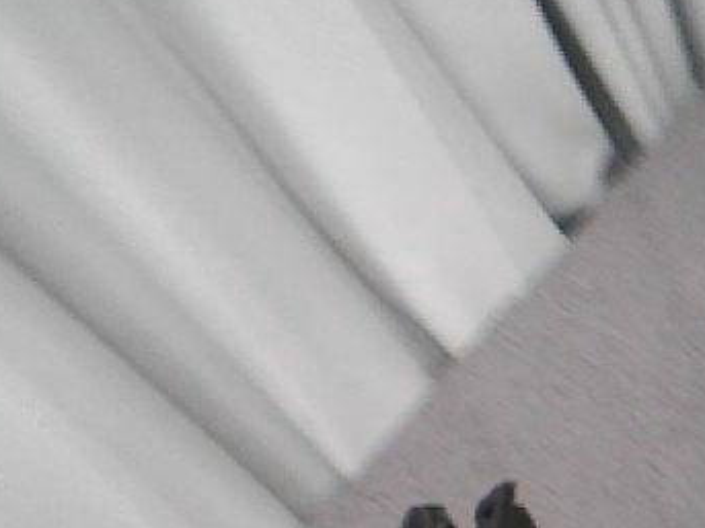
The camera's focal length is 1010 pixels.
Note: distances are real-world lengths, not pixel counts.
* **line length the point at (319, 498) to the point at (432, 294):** 15 centimeters.
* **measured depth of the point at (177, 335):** 60 centimeters.
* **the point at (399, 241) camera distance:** 66 centimeters.
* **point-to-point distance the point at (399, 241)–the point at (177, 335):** 15 centimeters.
